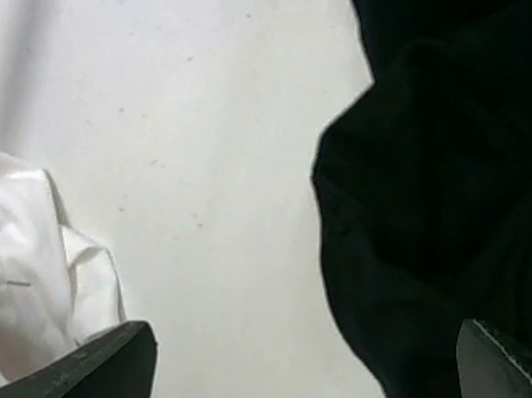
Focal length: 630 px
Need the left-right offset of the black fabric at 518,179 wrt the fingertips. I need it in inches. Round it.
3 inches right, roughly.
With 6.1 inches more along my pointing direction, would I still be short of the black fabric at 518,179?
nope
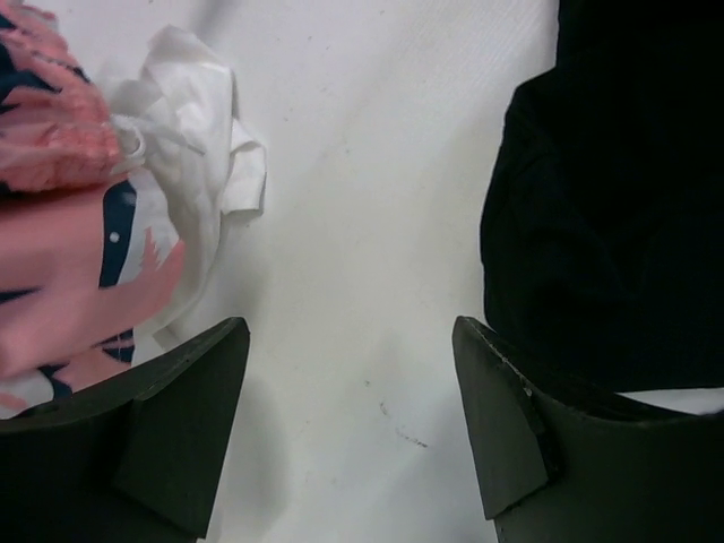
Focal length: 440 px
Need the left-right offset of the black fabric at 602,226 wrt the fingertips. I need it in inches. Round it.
5 inches right, roughly.
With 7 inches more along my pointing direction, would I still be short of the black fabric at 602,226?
nope
